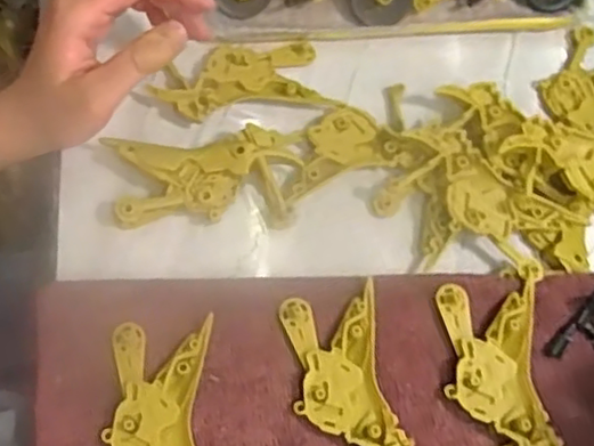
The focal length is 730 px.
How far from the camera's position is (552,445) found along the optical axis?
1.210 ft

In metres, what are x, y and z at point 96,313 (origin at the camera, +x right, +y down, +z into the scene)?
(-0.103, 0.045, 0.360)

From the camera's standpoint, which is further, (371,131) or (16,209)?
(16,209)

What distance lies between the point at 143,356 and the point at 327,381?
3.59 inches

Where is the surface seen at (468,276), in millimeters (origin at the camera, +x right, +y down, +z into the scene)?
(86, 27, 395)

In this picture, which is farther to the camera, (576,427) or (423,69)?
(423,69)

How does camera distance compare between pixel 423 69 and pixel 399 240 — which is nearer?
pixel 399 240

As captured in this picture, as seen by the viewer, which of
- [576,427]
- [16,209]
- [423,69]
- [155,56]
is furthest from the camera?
[16,209]

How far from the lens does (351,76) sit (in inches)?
17.23

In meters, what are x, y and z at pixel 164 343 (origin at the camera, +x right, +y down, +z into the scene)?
(-0.068, 0.060, 0.361)

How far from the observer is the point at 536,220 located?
15.88 inches

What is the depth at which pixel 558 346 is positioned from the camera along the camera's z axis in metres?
0.40

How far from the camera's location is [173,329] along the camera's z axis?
1.198 ft

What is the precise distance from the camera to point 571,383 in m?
0.39

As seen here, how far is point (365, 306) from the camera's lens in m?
0.38

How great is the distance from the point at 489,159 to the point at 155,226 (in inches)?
7.25

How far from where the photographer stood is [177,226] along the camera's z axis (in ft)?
1.28

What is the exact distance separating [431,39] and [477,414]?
0.722 feet

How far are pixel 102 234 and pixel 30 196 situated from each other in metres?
0.28

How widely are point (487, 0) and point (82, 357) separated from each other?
0.32 m

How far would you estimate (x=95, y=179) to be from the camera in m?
0.39

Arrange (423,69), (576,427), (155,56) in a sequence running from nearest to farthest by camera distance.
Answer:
(155,56), (576,427), (423,69)

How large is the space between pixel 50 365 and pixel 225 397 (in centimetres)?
8.7
